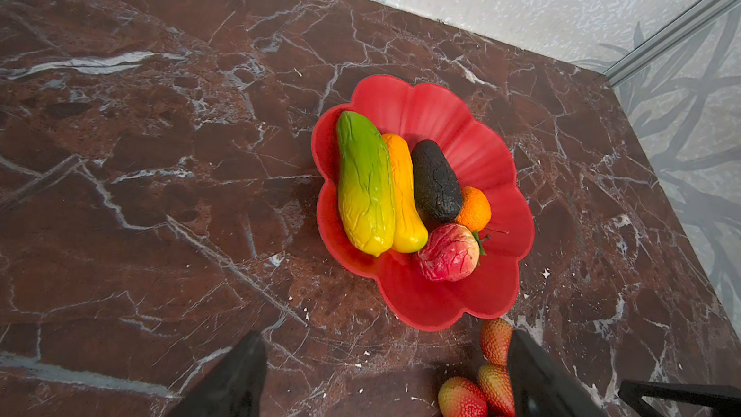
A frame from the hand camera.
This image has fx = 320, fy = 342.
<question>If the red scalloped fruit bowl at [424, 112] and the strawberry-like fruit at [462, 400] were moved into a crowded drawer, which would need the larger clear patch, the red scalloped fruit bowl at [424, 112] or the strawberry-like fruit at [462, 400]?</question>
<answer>the red scalloped fruit bowl</answer>
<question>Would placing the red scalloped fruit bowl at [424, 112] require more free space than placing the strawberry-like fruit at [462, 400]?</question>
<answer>yes</answer>
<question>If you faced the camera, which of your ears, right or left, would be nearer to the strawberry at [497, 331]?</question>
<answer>left</answer>
